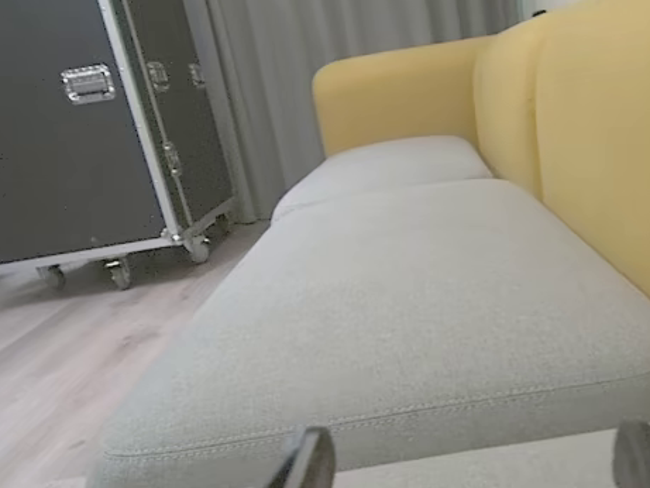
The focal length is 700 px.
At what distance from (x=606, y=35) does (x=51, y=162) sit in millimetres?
2117

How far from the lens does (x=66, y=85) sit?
8.459ft

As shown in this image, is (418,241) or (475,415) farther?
(418,241)

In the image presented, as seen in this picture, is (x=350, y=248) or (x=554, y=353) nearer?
(x=554, y=353)

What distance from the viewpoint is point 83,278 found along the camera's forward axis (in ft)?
9.939

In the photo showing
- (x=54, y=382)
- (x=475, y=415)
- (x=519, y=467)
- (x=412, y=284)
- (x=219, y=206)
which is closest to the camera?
(x=519, y=467)

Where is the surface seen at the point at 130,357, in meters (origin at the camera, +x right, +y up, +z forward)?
(-0.500, -0.301, 1.920)

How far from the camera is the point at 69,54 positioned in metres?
2.556

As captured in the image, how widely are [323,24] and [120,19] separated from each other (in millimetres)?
1167

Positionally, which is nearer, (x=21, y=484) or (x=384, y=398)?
(x=384, y=398)

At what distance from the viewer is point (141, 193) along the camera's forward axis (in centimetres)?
263.1

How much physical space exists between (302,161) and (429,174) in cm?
189.6

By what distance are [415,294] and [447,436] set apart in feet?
0.748

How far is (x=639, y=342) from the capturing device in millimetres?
572

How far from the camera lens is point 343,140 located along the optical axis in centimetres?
279.9

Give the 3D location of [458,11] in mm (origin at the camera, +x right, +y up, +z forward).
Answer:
(626, 1052, 3409)

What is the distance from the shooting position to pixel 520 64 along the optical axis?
160.8cm

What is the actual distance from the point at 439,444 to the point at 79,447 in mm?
1093

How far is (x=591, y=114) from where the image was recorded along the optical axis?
1011 mm

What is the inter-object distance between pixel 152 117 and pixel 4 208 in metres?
0.596

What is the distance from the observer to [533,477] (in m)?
0.348

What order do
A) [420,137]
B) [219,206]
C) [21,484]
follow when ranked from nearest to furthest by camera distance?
[21,484] → [420,137] → [219,206]

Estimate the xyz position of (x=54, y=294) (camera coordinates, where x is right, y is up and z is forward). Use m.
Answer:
(-0.998, -0.204, 2.864)
